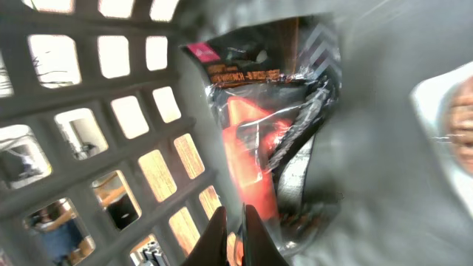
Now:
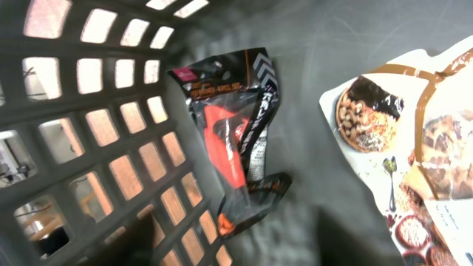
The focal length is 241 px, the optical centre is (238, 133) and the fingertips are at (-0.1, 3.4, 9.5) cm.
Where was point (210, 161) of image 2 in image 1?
[232, 176]
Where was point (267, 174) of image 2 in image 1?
[307, 201]
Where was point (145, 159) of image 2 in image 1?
[147, 172]
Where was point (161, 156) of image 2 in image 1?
[171, 166]
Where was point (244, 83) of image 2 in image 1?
[288, 71]
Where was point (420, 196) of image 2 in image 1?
out of view
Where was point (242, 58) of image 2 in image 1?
[286, 32]
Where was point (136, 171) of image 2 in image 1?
[133, 189]
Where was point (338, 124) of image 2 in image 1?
[447, 133]
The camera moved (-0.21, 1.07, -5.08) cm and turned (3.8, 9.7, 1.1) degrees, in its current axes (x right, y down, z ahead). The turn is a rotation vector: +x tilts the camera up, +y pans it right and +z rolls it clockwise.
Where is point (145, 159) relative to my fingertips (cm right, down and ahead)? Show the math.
In image 1: (147, 172)
Lens distortion: small
With the camera's turn undone = (147, 172) rotated by (-3.8, -9.7, -1.1) degrees = (96, 195)
Disparity in x = 96 − 145 = -49 px
Pixels from centre = 96 − 238 = -142 px
Depth = (focal length × move right − pixels from centre × move ahead) ÷ disparity = (241 × (-0.21) − (-142) × (-5.08)) ÷ (-49) = (-50.61 − 721.36) ÷ (-49) = -771.97 ÷ (-49) = 15.8 cm
Right of the camera = (x − centre x) × depth ÷ focal length = (145 − 238) × 15.8 ÷ 241 = -6.1 cm
Down from the camera = (y − centre y) × depth ÷ focal length = (159 − 133) × 15.8 ÷ 241 = 1.7 cm
From the fingertips = (right, down, depth) − fingertips = (-6.1, 1.7, 15.8) − (-0.1, 3.4, 9.5) = (-6.0, -1.7, 6.3) cm
Between the fingers? no
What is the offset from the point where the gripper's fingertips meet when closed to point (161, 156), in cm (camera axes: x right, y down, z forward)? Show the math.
In image 1: (171, 166)
Lens distortion: small
With the camera's turn undone = (171, 166) rotated by (-3.8, -9.7, -1.1) degrees = (124, 187)
Disparity in x = 124 − 161 = -37 px
Pixels from centre = 124 − 238 = -114 px
Depth = (focal length × move right − pixels from centre × move ahead) ÷ disparity = (241 × (-0.21) − (-114) × (-5.08)) ÷ (-37) = (-50.61 − 579.12) ÷ (-37) = -629.73 ÷ (-37) = 17.0 cm
Right of the camera = (x − centre x) × depth ÷ focal length = (161 − 238) × 17.0 ÷ 241 = -5.4 cm
Down from the camera = (y − centre y) × depth ÷ focal length = (156 − 133) × 17.0 ÷ 241 = 1.6 cm
From the fingertips = (right, down, depth) − fingertips = (-5.4, 1.6, 17.0) − (-0.1, 3.4, 9.5) = (-5.3, -1.8, 7.5) cm
Between the fingers? no
